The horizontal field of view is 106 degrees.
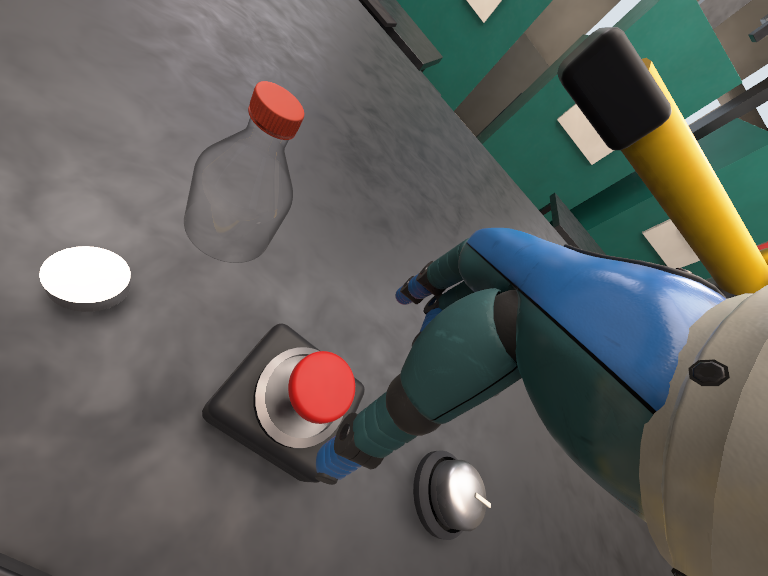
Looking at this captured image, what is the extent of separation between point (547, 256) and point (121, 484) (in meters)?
0.31

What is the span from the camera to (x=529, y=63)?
357.9cm

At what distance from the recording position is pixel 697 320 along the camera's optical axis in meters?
0.05

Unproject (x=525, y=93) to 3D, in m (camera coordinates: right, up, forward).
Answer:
(1.529, 2.102, 3.133)

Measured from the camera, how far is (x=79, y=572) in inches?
7.23

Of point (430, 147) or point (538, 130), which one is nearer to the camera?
point (430, 147)

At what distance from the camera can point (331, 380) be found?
0.774 ft

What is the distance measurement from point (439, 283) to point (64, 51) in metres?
0.49

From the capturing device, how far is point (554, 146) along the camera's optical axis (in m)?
2.81

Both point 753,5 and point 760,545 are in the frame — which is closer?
point 760,545

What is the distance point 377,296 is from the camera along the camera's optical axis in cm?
44.7

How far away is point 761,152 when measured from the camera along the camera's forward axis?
231.8 centimetres

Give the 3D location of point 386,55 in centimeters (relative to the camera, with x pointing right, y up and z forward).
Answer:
(0.8, 76.0, 94.7)

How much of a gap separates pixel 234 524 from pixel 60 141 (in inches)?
15.31

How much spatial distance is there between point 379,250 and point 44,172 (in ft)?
1.26

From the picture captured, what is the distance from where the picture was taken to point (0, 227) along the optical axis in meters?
0.23

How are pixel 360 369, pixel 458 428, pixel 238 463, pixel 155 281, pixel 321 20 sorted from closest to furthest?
pixel 238 463 → pixel 155 281 → pixel 360 369 → pixel 458 428 → pixel 321 20

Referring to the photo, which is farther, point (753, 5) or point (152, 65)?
point (753, 5)

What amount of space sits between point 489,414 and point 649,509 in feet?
1.61

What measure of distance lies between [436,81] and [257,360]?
3402mm

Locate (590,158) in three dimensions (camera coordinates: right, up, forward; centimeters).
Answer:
(195.8, 122.8, 274.9)

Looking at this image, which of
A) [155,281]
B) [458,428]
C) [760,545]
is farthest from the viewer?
[458,428]

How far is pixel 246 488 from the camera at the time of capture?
25.1 centimetres
